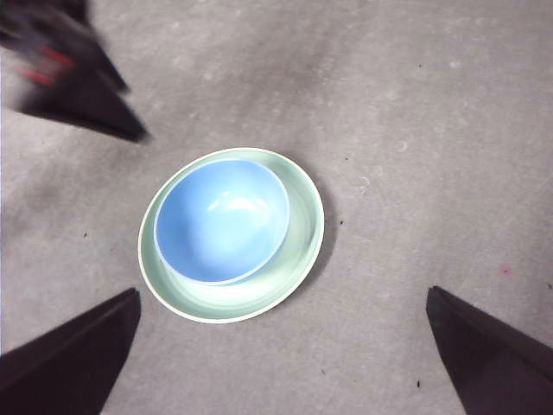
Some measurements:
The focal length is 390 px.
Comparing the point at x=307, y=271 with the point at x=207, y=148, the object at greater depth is the point at x=207, y=148.
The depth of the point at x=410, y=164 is 44 centimeters.
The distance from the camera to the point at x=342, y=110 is 49 centimeters.
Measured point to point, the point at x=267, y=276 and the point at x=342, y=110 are 23 centimeters apart.
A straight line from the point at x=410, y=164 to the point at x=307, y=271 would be 17 centimeters long.
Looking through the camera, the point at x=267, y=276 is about 40 centimeters away.
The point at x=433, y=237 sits 39 centimeters from the camera.
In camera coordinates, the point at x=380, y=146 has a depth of 45 centimeters.
